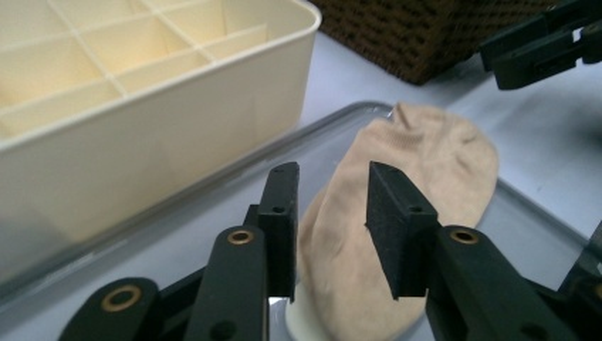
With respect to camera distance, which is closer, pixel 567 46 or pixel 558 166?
pixel 567 46

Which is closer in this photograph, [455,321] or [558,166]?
[455,321]

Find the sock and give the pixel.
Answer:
(426, 164)

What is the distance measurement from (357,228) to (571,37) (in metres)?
0.167

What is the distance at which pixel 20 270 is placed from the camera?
146mm

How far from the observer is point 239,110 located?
6.88 inches

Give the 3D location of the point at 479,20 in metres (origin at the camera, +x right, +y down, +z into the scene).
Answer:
(0.157, -0.133, 0.271)

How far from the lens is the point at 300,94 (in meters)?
0.207

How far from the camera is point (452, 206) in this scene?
0.183 m

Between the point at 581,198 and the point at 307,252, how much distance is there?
0.193m

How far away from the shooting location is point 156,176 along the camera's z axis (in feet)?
0.542

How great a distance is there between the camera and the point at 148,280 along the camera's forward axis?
0.200 ft

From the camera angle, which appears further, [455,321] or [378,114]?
[378,114]

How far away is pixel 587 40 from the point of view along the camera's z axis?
17.0 cm

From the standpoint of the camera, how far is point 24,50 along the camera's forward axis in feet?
0.638

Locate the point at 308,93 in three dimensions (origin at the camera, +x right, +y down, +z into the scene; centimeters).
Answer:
(0.6, -6.5, 25.9)

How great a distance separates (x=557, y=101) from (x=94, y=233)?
14.55 inches
